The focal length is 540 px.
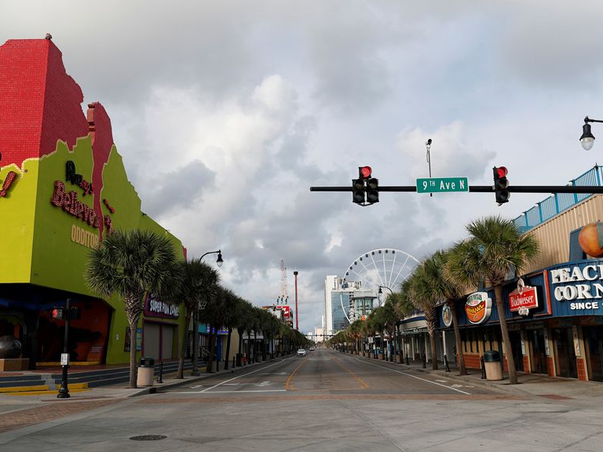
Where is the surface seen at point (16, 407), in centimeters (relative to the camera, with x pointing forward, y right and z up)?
(1931, -1046, -666)

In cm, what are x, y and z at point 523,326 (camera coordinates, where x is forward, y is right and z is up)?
(3499, 1428, -646)

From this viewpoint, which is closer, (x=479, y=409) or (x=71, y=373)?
(x=479, y=409)

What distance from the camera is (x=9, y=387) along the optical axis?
23.8m

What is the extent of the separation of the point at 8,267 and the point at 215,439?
21922mm

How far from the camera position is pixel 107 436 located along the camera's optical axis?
12.4 metres

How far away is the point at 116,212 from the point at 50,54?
1458 cm

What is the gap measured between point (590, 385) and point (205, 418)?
1938 centimetres

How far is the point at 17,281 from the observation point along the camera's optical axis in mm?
28427

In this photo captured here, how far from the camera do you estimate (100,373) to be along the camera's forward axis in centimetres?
3061

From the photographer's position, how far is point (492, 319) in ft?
115

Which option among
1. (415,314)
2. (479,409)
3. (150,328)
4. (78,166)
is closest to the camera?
(479,409)

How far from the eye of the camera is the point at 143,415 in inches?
659

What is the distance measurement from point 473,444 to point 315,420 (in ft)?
16.6

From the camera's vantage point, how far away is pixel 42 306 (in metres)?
32.4

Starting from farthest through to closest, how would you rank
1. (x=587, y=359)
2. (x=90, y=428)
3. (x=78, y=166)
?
(x=78, y=166), (x=587, y=359), (x=90, y=428)

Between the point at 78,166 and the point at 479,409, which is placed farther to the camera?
the point at 78,166

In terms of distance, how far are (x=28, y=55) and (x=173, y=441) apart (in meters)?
28.4

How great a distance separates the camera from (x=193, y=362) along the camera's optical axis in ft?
135

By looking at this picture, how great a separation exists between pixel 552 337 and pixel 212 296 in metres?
21.9

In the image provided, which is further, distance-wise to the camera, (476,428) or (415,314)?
(415,314)

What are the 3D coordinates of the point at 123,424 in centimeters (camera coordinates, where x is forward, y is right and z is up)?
(1443, -484, -542)

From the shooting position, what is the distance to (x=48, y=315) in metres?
37.5
